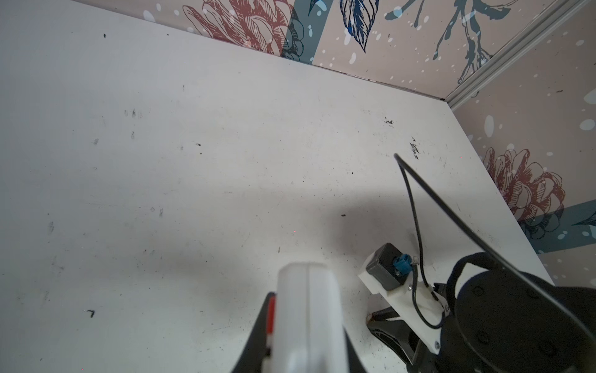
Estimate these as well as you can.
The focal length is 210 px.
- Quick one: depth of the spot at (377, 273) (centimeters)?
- Looks like 21.1 cm.
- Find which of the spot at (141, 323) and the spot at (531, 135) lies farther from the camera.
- The spot at (531, 135), it's more distant.
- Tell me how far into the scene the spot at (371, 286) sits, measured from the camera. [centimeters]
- About 22.6 cm.
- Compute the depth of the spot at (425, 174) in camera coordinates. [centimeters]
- It's roughly 50.2 cm from the lens.
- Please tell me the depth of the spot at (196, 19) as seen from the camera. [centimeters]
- Roughly 44.0 cm.
